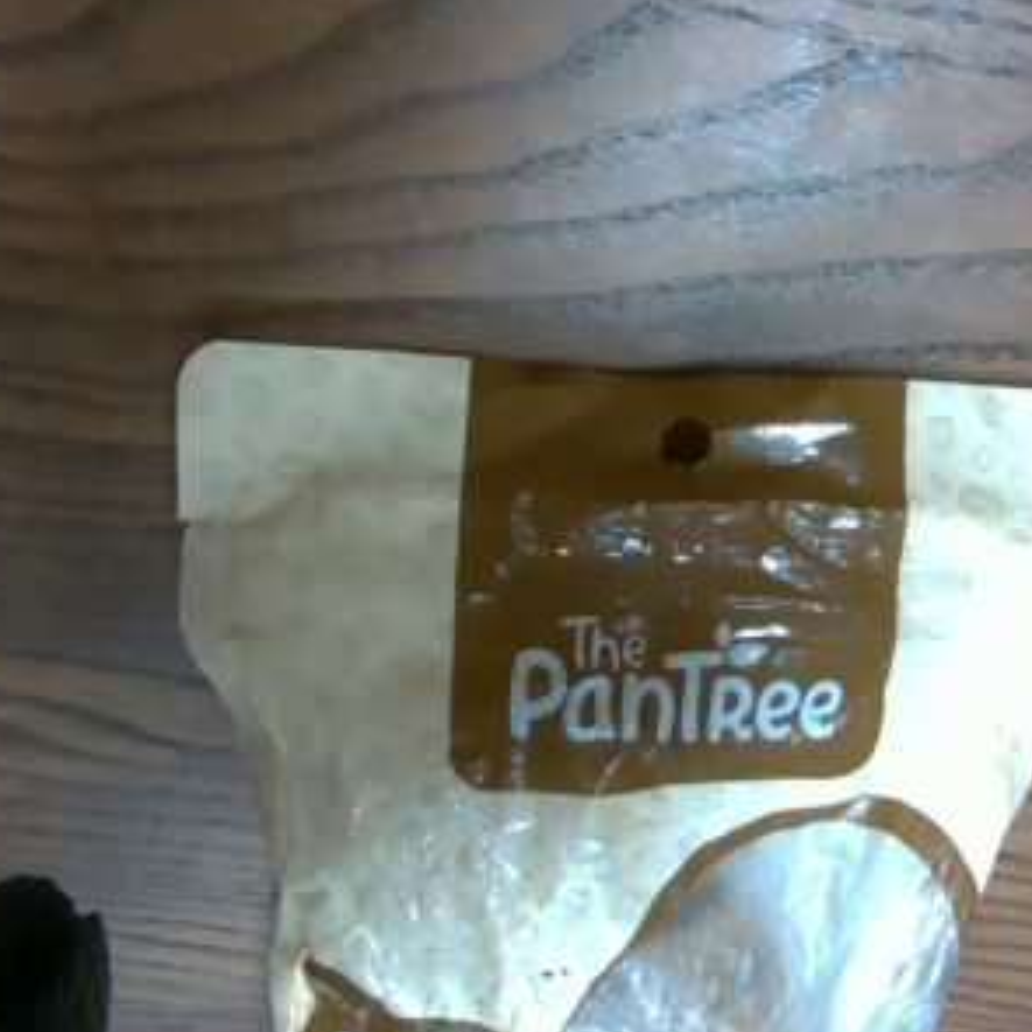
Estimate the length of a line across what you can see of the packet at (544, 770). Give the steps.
True span ~ 13.6 cm
Endpoints: (249, 756), (1022, 793)
Apparent span = sqrt((1022 - 249)**2 + (793 - 756)**2) = 774 px
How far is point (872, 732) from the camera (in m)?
0.186
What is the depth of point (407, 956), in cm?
18.5
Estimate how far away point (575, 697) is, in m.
0.173
